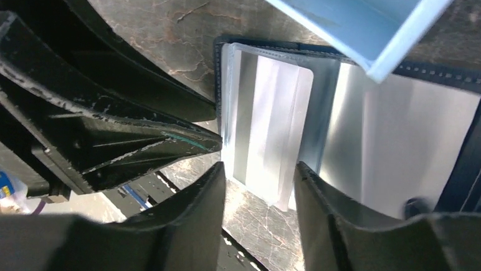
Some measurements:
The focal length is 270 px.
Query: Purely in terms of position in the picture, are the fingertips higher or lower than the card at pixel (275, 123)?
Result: Lower.
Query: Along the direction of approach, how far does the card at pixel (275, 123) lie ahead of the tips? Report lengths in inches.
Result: 0.8 inches.
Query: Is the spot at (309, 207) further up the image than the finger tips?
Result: No.
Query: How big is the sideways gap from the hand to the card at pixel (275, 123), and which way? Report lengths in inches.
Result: Right: 0.3 inches.
